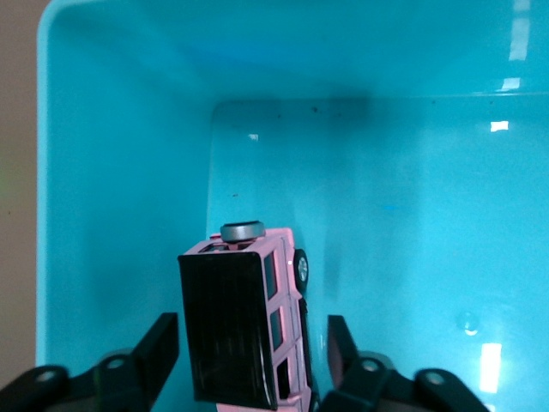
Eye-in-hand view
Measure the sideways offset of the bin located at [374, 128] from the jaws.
6.3cm right, more or less.
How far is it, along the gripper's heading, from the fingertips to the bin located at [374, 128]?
About 2.4cm along the axis.
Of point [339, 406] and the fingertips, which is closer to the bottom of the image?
Point [339, 406] is closer to the bottom edge than the fingertips.
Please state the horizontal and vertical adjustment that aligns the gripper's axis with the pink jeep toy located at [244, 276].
You'd go 0.3cm left and 3.3cm up.
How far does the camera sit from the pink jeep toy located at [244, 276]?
Estimated at 14.0cm.
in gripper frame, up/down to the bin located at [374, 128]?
Jog 10.0cm up.
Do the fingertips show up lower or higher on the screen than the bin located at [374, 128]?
The fingertips are lower in the image.
